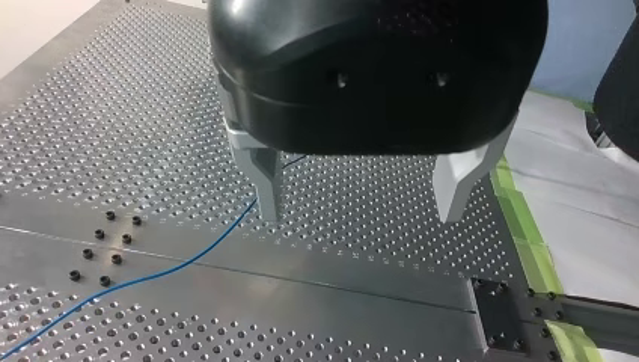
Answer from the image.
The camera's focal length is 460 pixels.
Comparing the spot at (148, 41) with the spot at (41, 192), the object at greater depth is the spot at (148, 41).
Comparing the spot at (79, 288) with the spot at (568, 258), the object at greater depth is the spot at (568, 258).
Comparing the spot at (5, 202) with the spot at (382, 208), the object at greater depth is the spot at (382, 208).
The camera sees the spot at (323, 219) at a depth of 24.2 inches.
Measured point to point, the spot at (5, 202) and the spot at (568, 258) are 28.9 inches apart.
